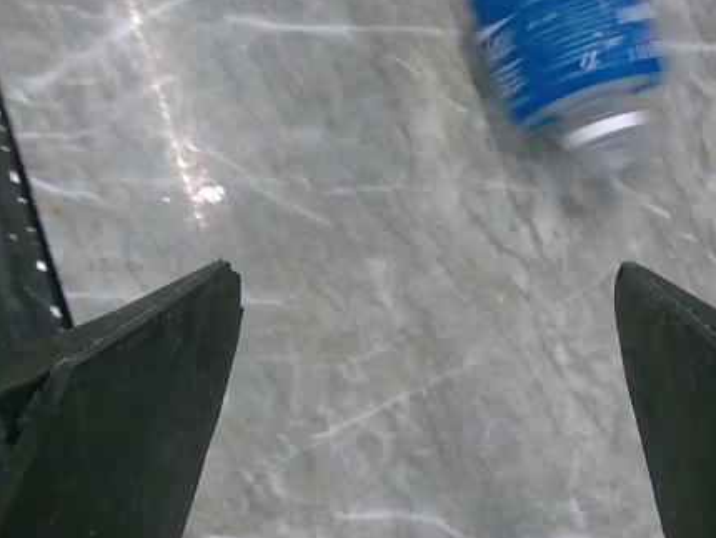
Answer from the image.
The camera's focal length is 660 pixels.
**Is the gripper more to the left than the blue-labelled bottle at x=575, y=25 is?
1. No
2. Yes**
2. Yes

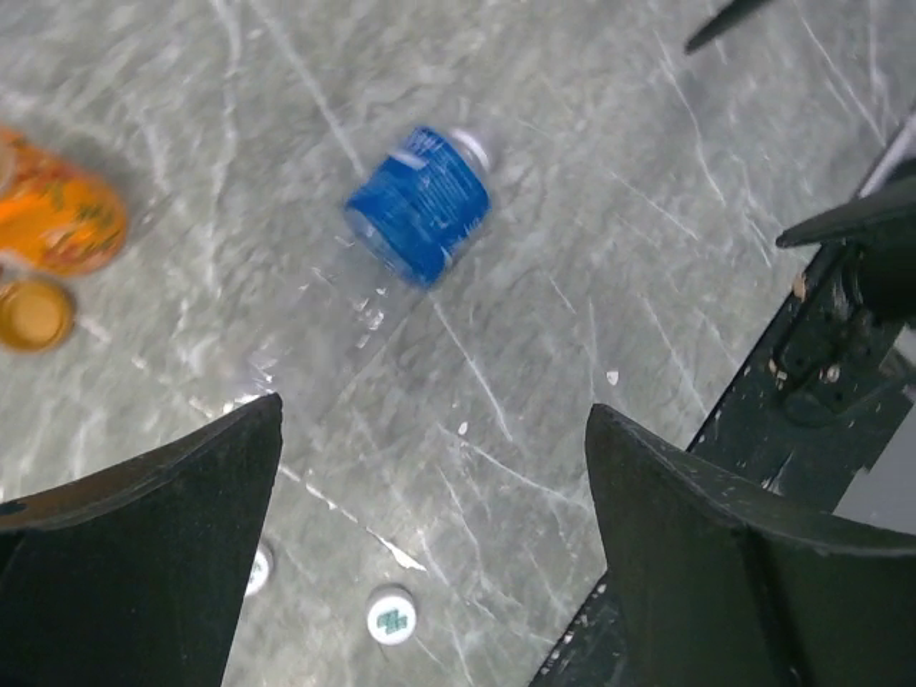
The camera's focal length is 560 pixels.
**Is the gripper more to the left than the white cap at x=392, y=608 is?
1. Yes
2. No**
2. No

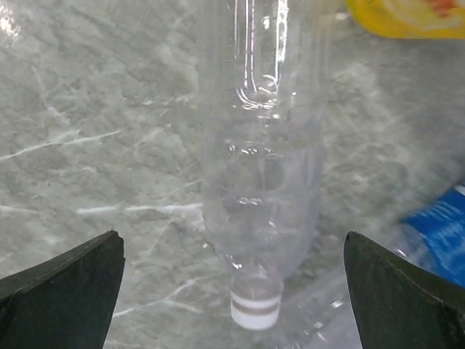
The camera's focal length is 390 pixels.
**Is the gripper more to the left than the yellow juice bottle at x=400, y=0 is?
1. Yes
2. No**
1. Yes

